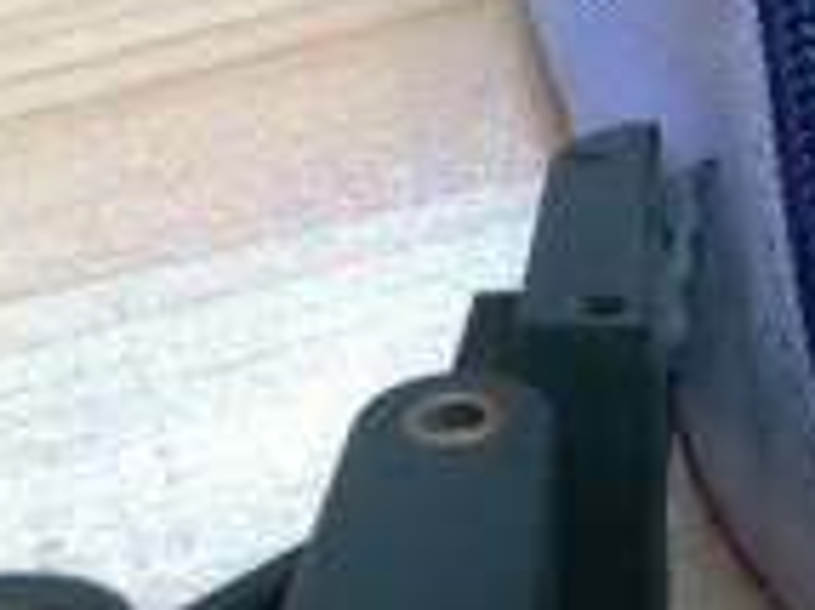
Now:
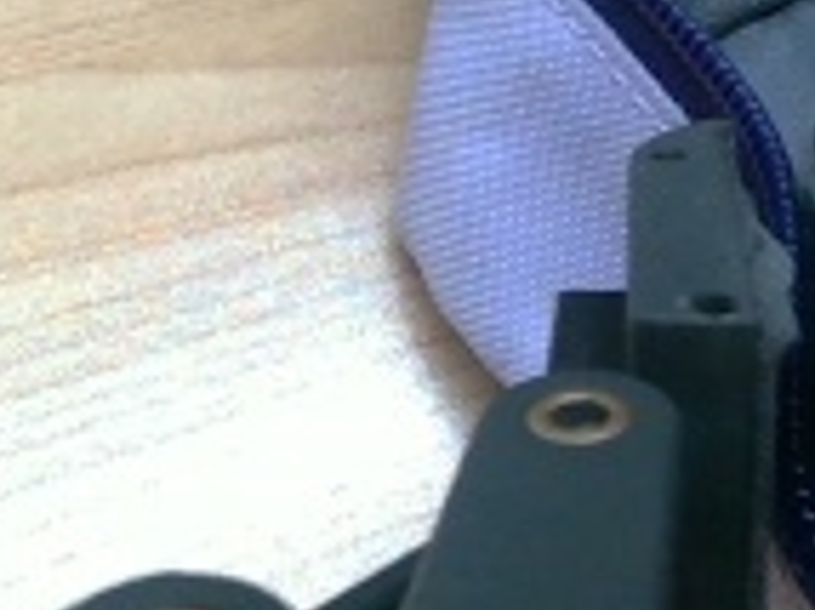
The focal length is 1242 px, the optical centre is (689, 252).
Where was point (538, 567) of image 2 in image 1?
on the gripper
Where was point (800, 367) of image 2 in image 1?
on the gripper
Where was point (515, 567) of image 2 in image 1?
on the gripper
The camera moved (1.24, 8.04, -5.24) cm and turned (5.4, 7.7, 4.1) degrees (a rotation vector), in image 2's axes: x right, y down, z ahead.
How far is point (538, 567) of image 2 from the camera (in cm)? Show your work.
Same point in image 1: it moves with the camera, so can't triangulate
Estimated depth ≈ 6.0 cm
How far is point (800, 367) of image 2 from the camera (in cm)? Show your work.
Same point in image 1: it moves with the camera, so can't triangulate
Estimated depth ≈ 8.8 cm
